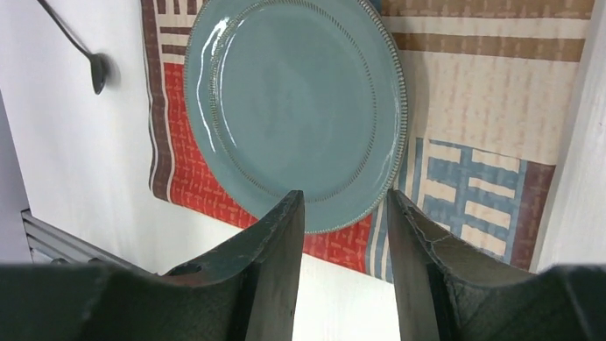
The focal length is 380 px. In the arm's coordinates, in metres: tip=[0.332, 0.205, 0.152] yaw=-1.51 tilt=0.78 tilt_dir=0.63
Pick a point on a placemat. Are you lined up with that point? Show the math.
Placemat: pixel (482, 3)
Spot straight below the gripper: (439, 132)
Gap right in the picture ≈ 0.023 m
Gap up in the picture ≈ 0.085 m
Picture right, in the arm's axes = (cos(yaw), sin(yaw)) = (cos(-1.51), sin(-1.51)) = (0.061, -0.998)
Picture up, in the arm's axes = (-sin(yaw), cos(yaw)) = (0.998, 0.061)
Move = gap right * picture right + gap up * picture up = 0.023 * (0.061, -0.998) + 0.085 * (0.998, 0.061) = (0.086, -0.018) m
Goal = tip + move = (0.332, 0.205) + (0.086, -0.018) = (0.418, 0.187) m
Length of the move = sqrt(0.086^2 + (-0.018)^2) = 0.088 m
Lined up (within 0.02 m)? 0.088 >= 0.02, so no
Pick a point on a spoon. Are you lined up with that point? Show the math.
Spoon: pixel (98, 64)
Spot straight below the gripper: (439, 132)
Gap right in the picture ≈ -0.391 m
Gap up in the picture ≈ 0.045 m
Picture right, in the arm's axes = (cos(yaw), sin(yaw)) = (cos(-1.51), sin(-1.51)) = (0.061, -0.998)
Picture up, in the arm's axes = (-sin(yaw), cos(yaw)) = (0.998, 0.061)
Move = gap right * picture right + gap up * picture up = -0.391 * (0.061, -0.998) + 0.045 * (0.998, 0.061) = (0.021, 0.393) m
Goal = tip + move = (0.332, 0.205) + (0.021, 0.393) = (0.353, 0.598) m
Length of the move = sqrt(0.021^2 + 0.393^2) = 0.394 m
Lined up (within 0.02 m)? 0.394 >= 0.02, so no
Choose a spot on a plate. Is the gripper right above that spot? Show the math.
Plate: pixel (297, 93)
Spot straight below the gripper: (439, 132)
Gap right in the picture ≈ -0.116 m
Gap up in the picture ≈ 0.024 m
Picture right, in the arm's axes = (cos(yaw), sin(yaw)) = (cos(-1.51), sin(-1.51)) = (0.061, -0.998)
Picture up, in the arm's axes = (-sin(yaw), cos(yaw)) = (0.998, 0.061)
Move = gap right * picture right + gap up * picture up = -0.116 * (0.061, -0.998) + 0.024 * (0.998, 0.061) = (0.017, 0.117) m
Goal = tip + move = (0.332, 0.205) + (0.017, 0.117) = (0.349, 0.322) m
Length of the move = sqrt(0.017^2 + 0.117^2) = 0.118 m
Lined up (within 0.02 m)? 0.118 >= 0.02, so no
